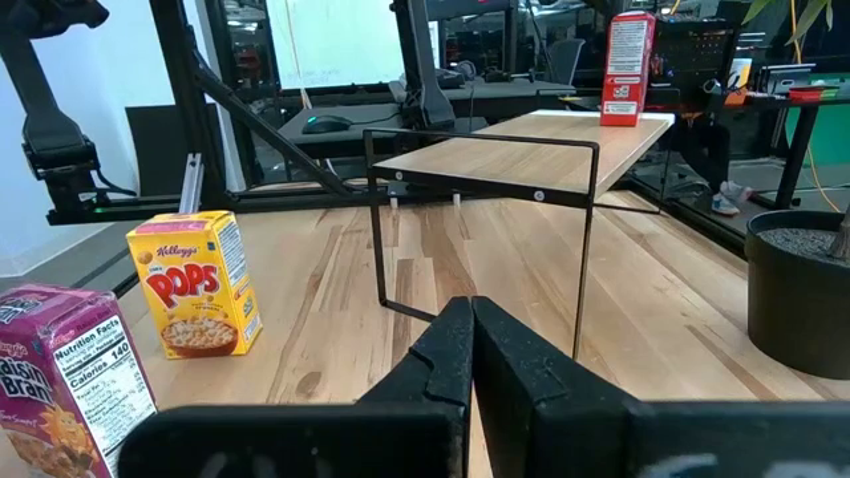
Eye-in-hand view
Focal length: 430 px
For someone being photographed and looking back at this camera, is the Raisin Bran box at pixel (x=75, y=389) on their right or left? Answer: Right.
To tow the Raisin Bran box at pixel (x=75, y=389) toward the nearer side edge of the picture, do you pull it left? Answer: Yes.
